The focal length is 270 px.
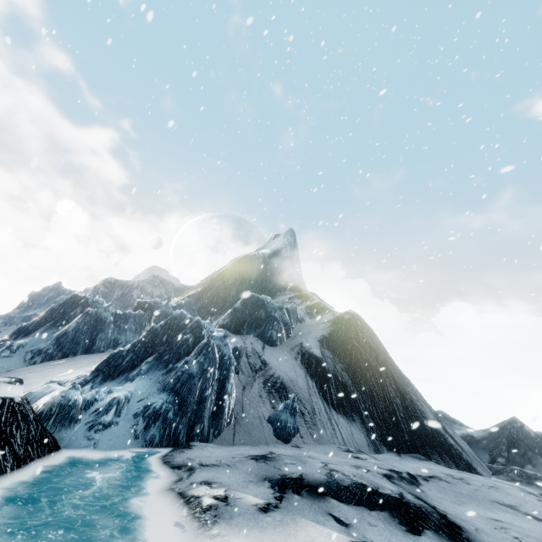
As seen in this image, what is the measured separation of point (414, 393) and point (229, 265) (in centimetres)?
3168

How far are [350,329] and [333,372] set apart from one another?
5.37m

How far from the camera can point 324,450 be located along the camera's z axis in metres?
12.1

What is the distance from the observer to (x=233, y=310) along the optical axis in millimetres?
22734

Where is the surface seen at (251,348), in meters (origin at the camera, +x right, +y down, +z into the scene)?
(-1.36, 5.51, 19.28)

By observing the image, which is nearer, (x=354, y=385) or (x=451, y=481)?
(x=451, y=481)

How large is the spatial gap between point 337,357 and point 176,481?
1572 centimetres

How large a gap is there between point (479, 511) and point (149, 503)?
1007cm

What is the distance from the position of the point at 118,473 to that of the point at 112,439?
1.64 metres

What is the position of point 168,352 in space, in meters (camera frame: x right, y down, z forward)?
(-5.46, 4.33, 14.37)

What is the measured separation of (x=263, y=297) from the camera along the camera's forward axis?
79.9 ft

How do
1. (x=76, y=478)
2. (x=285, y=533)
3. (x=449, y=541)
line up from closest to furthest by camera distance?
(x=285, y=533) → (x=449, y=541) → (x=76, y=478)

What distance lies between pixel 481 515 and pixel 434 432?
35.0 ft

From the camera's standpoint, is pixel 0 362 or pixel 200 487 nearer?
pixel 200 487

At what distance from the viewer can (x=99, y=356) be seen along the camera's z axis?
2031 cm

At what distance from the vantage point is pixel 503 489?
11.1m

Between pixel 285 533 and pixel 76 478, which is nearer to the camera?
pixel 285 533

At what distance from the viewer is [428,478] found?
10789 mm

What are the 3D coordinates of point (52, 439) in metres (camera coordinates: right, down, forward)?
(-6.04, 4.64, 7.48)

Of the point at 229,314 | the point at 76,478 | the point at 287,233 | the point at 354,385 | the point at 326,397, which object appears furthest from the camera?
the point at 287,233

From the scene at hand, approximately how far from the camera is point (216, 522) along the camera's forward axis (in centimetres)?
519

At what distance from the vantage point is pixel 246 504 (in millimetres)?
6016

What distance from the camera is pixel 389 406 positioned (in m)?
18.0
